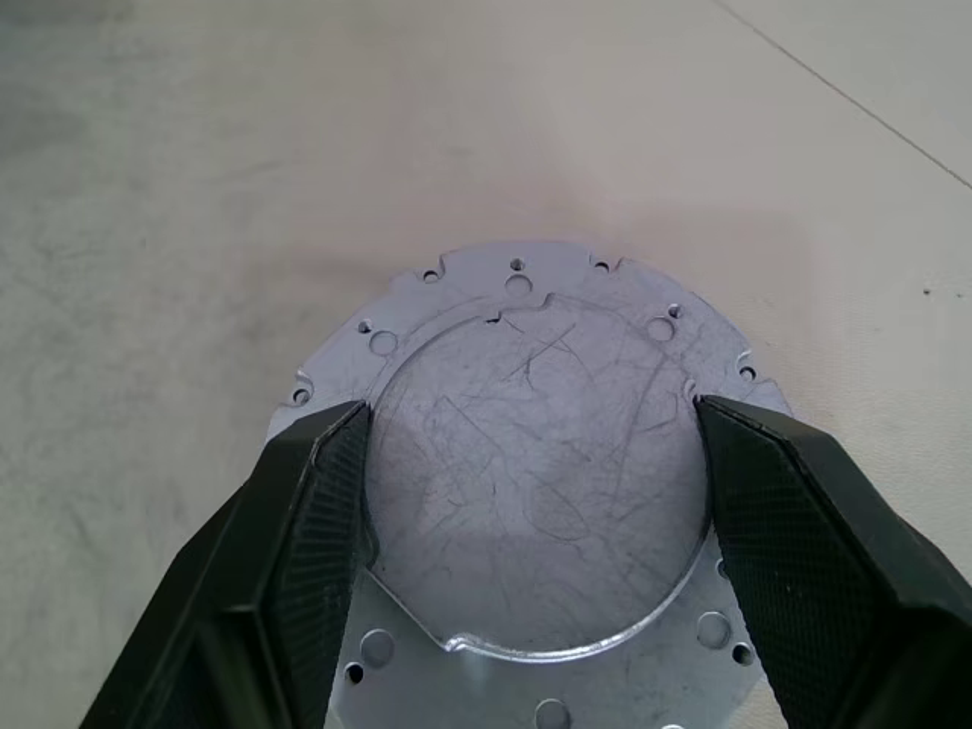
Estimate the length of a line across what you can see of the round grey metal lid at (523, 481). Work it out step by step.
Physical size ≈ 7.6 cm
Edge pixels: (507, 696), (542, 243)
Size in pixels = √((542 − 507)² + (696 − 243)²) = 454 px
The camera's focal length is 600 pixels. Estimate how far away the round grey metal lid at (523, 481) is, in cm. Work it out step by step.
Depth = focal length × physical size ÷ size in pixels = 600 × 7.6 ÷ 454 = 10.0 cm
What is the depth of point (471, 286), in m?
0.111
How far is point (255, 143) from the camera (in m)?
0.178
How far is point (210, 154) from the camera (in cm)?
17.8
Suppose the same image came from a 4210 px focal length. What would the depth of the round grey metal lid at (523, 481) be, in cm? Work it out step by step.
Depth = focal length × physical size ÷ size in pixels = 4210 × 7.6 ÷ 454 = 70.5 cm
